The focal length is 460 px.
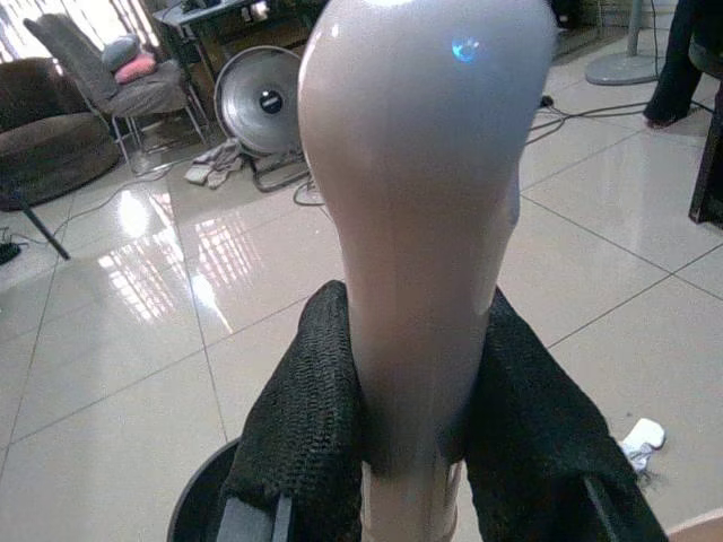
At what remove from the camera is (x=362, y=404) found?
6.6cm

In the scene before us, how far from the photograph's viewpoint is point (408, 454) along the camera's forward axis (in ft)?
0.236

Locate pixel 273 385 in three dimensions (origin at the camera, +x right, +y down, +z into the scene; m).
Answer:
(-0.015, 0.018, 0.074)

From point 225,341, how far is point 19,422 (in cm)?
54.5

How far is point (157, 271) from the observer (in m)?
1.574

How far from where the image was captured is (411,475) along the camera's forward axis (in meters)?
0.075

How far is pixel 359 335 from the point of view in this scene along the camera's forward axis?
66mm

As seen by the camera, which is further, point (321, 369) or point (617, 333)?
point (617, 333)

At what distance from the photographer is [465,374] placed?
0.222 ft

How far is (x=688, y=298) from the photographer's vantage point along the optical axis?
95.7cm

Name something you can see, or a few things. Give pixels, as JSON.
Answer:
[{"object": "broom handle", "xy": [418, 226]}]

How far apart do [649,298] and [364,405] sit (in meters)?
1.095

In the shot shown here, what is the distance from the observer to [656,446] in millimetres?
748

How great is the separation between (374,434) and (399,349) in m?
0.017

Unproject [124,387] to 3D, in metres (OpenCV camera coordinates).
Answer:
(-0.608, 0.293, 1.165)

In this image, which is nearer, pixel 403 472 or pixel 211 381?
pixel 403 472
